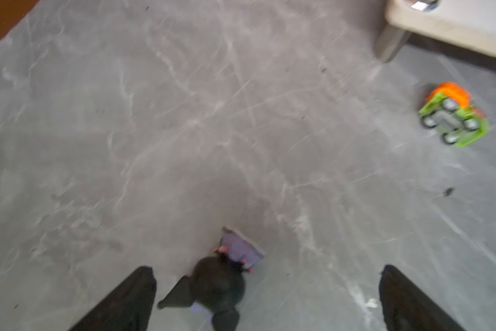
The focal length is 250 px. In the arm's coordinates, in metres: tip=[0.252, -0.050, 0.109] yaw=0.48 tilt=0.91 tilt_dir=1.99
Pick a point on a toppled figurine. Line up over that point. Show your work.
Toppled figurine: at (219, 286)
Going straight down, the gripper lands at: (253, 273)
Error right in the image ≈ -0.023 m
Error up in the image ≈ -0.005 m
Image right, in the arm's axes = (cos(yaw), sin(yaw)) = (cos(0.48), sin(0.48)) = (0.887, 0.462)
Image up, in the arm's axes = (-sin(yaw), cos(yaw)) = (-0.462, 0.887)
Move = error right * image right + error up * image up = -0.023 * (0.887, 0.462) + (-0.005) * (-0.462, 0.887) = (-0.018, -0.015) m
New position = tip + move = (0.252, -0.050) + (-0.018, -0.015) = (0.234, -0.065) m
Distance to move = sqrt((-0.018)^2 + (-0.015)^2) = 0.023 m
Lined up already (within 0.02 m)? 0.023 >= 0.02, so no
